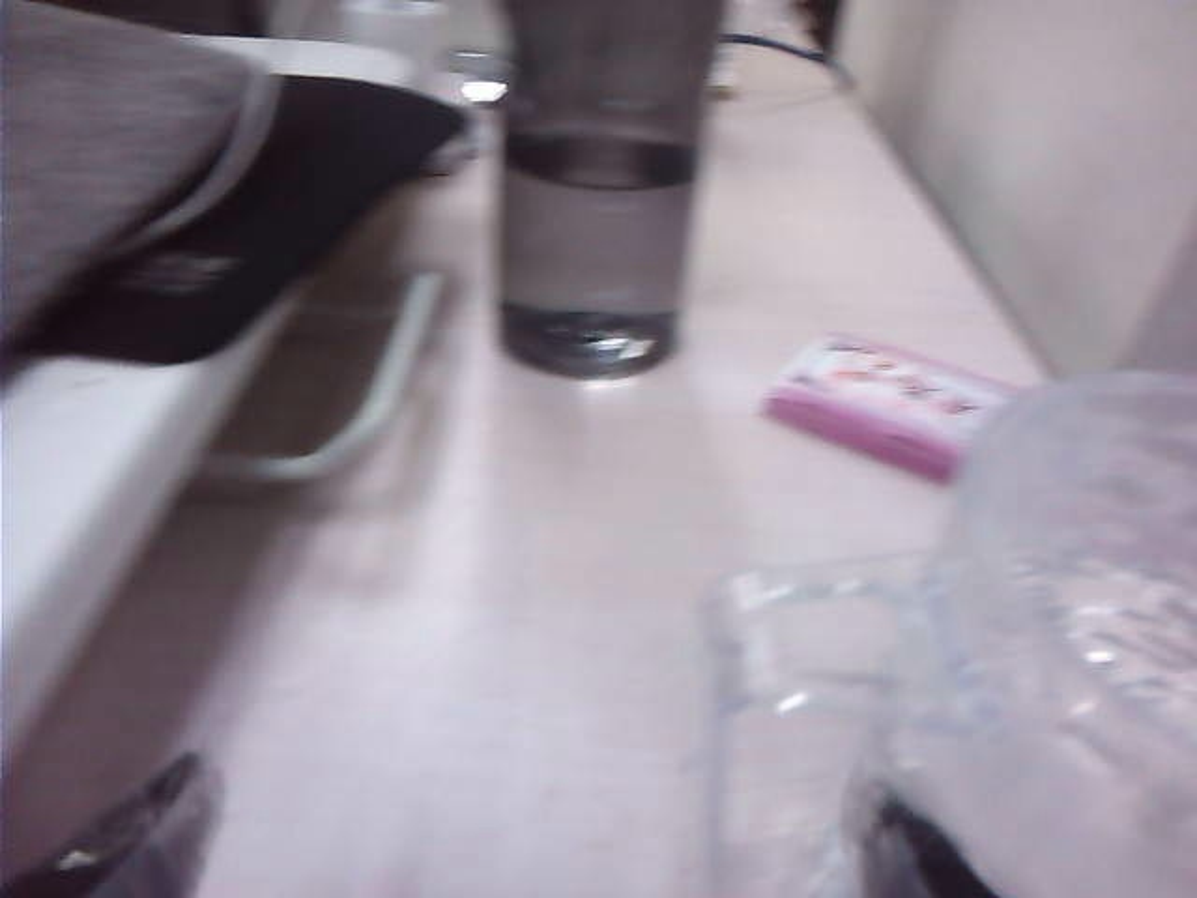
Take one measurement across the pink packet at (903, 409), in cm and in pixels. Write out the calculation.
Physical size ≈ 6.1 cm
Edge pixels: (789, 367), (971, 434)
Size in pixels = √((971 - 789)² + (434 - 367)²) = 194 px
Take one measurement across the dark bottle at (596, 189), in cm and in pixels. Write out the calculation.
Physical size ≈ 6.2 cm
Edge pixels: (500, 189), (695, 191)
Size in pixels = √((695 - 500)² + (191 - 189)²) = 195 px
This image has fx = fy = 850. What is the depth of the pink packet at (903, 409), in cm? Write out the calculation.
Depth = focal length × physical size / size in pixels = 850 × 6.1 / 194 = 26.7 cm
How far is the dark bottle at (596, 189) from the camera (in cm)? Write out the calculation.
Depth = focal length × physical size / size in pixels = 850 × 6.2 / 195 = 27.0 cm
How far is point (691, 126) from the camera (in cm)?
26.3
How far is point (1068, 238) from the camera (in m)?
0.364
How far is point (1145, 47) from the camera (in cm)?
32.1
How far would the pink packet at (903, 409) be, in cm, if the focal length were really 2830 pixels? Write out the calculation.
Depth = focal length × physical size / size in pixels = 2830 × 6.1 / 194 = 89.0 cm
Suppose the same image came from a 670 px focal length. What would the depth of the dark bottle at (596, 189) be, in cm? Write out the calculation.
Depth = focal length × physical size / size in pixels = 670 × 6.2 / 195 = 21.3 cm
